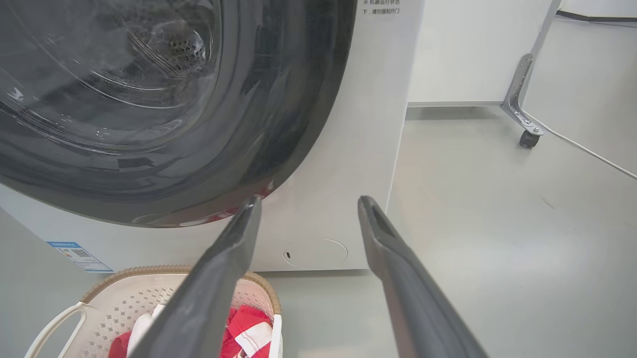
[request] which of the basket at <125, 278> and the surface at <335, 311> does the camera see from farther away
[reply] the surface at <335, 311>
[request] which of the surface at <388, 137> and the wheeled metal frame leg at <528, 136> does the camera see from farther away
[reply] the wheeled metal frame leg at <528, 136>
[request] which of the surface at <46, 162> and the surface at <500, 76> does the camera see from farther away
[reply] the surface at <500, 76>
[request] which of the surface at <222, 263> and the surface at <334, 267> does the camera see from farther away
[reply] the surface at <334, 267>
